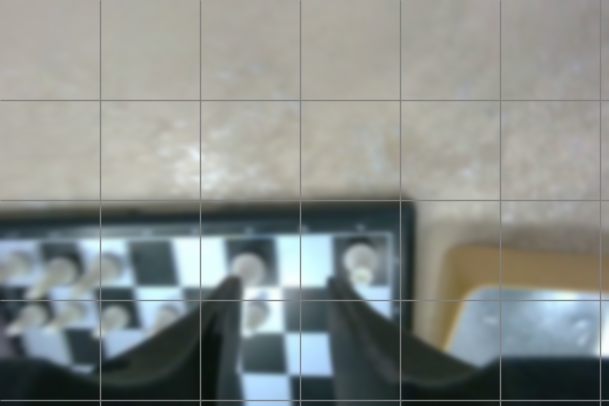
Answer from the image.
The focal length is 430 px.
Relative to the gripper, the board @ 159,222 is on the left.
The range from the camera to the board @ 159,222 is 25.2 centimeters.
